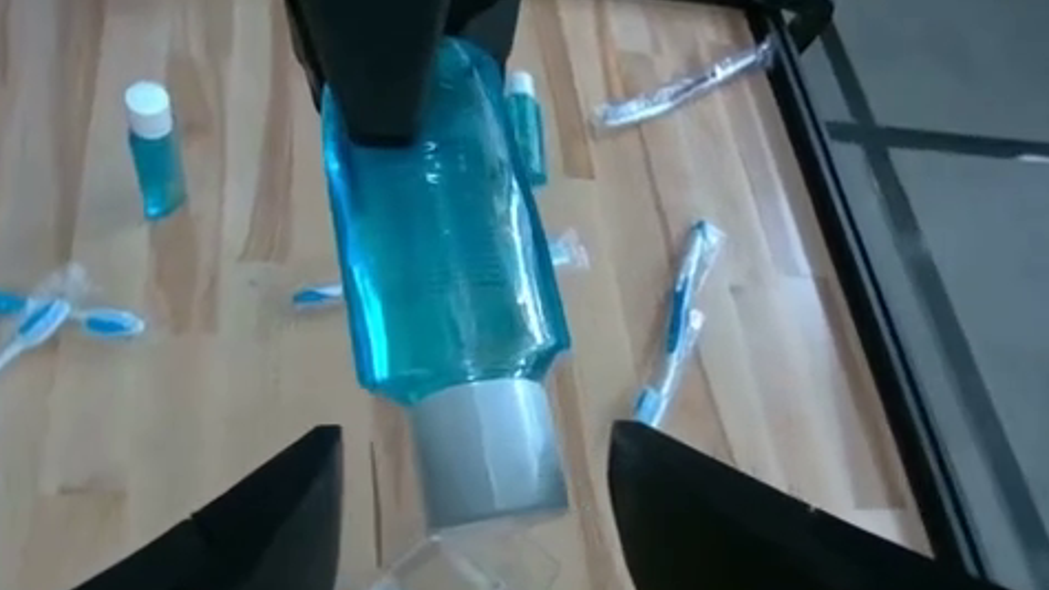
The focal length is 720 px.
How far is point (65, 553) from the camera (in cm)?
36.2
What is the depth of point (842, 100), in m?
1.957
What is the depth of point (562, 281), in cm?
48.9
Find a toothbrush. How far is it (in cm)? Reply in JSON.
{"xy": [40, 323], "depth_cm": 39.3}
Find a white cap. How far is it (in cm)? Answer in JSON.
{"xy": [149, 100], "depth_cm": 38.0}
